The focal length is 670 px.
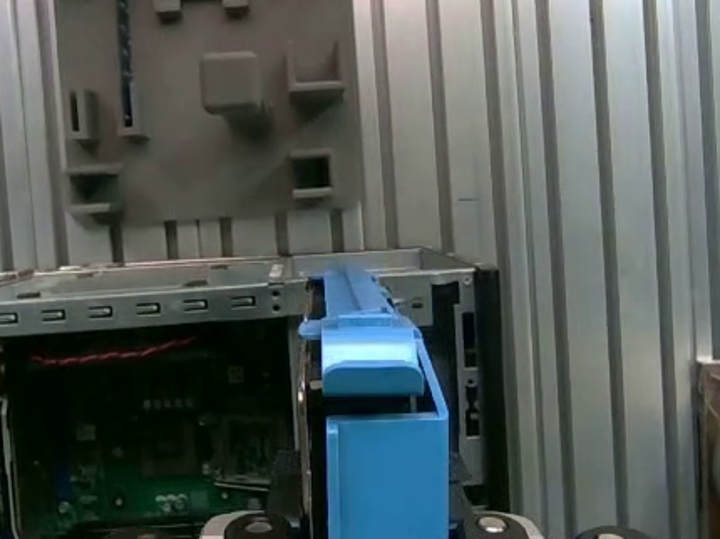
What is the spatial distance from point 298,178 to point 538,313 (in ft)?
0.67

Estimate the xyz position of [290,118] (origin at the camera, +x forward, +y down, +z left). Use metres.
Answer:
(0.465, -0.108, 0.050)

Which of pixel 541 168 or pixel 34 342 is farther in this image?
pixel 541 168

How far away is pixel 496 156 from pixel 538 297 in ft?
0.35

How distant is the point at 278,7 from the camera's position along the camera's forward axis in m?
0.46

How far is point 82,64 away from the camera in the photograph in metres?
0.45

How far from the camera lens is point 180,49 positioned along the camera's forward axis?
0.45 meters

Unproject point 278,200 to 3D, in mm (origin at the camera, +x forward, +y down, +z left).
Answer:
(472, -50, 58)

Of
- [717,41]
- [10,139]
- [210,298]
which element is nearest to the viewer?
[210,298]

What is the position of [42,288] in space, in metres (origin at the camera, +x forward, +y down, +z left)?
(0.346, 0.010, 0.170)

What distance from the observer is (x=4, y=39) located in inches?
17.70

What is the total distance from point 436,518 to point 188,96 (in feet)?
1.32

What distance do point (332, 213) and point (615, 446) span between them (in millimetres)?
275

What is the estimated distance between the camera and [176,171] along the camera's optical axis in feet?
1.52

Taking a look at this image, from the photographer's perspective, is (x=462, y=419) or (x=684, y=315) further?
(x=684, y=315)

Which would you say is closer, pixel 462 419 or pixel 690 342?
pixel 462 419

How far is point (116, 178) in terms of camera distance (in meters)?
0.45

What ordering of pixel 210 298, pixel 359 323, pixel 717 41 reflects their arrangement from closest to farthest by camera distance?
pixel 359 323, pixel 210 298, pixel 717 41

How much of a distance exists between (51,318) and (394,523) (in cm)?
24.0

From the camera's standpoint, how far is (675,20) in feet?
1.60

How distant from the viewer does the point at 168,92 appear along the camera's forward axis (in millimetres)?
456

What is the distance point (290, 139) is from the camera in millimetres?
467

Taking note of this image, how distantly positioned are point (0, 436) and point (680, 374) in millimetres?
472
